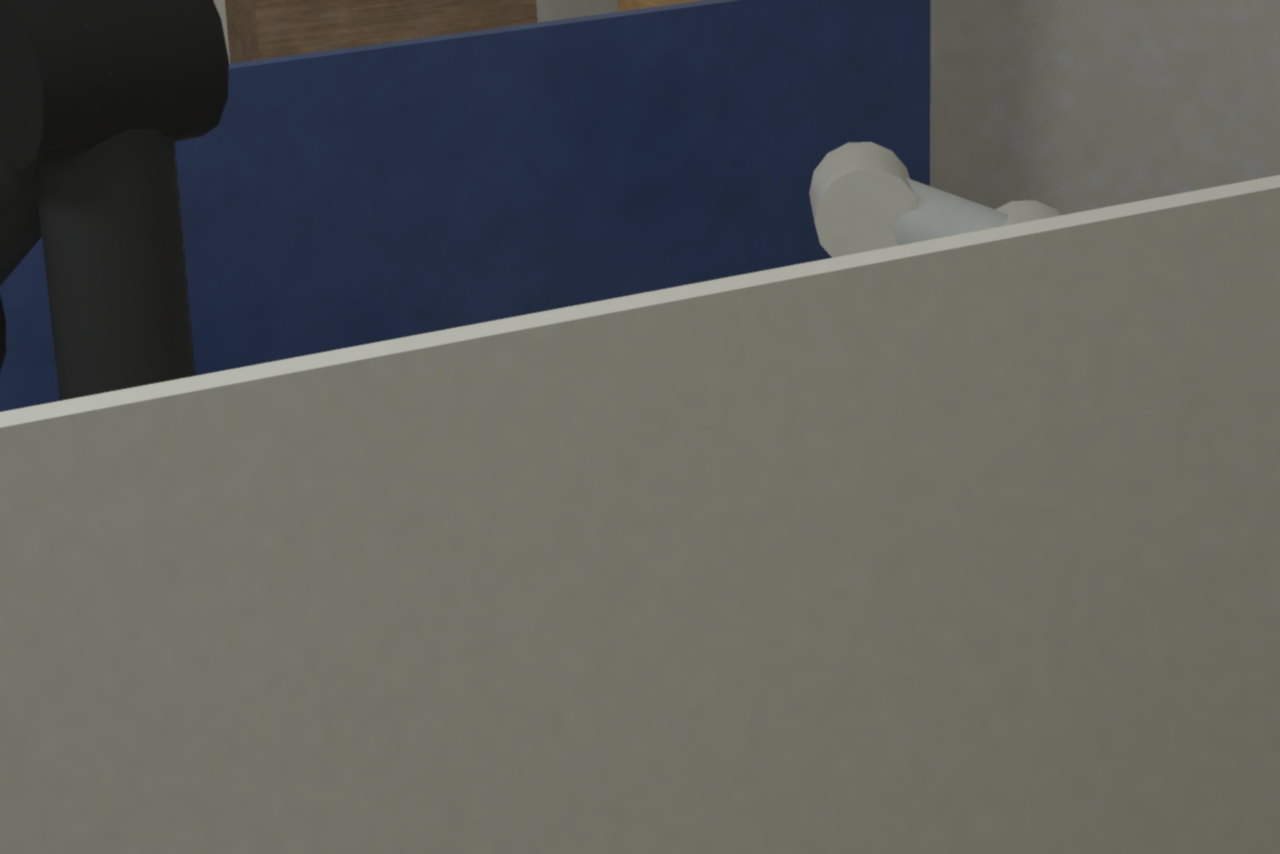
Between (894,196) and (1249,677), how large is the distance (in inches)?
27.33

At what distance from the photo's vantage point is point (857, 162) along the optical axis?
2.122 meters

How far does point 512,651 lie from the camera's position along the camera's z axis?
1272 mm

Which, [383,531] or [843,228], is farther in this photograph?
[843,228]

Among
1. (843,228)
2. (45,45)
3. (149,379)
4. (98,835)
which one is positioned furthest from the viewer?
(843,228)

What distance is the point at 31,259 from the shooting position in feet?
7.169

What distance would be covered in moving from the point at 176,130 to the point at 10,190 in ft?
0.343

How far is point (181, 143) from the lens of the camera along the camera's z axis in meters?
2.217

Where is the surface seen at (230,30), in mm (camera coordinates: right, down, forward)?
(-699, -677, 4527)

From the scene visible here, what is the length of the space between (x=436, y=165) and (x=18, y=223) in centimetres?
83.4

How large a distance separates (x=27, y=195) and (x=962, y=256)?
1.775ft

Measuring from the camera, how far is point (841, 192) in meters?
2.106

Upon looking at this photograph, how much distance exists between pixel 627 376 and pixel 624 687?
0.528ft

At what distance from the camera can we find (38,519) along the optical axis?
3.739 feet

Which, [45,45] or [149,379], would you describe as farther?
[149,379]

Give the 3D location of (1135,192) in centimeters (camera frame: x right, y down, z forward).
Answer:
(105.9, -50.1, 566.8)

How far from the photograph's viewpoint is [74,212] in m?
1.471

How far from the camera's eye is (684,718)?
1332 millimetres

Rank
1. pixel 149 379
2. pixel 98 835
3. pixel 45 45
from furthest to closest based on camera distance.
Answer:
pixel 149 379, pixel 45 45, pixel 98 835

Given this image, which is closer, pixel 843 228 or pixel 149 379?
pixel 149 379

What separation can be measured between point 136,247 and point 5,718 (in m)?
0.395

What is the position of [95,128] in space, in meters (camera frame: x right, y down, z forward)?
(-0.296, -0.162, 1.443)

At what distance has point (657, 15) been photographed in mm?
2394
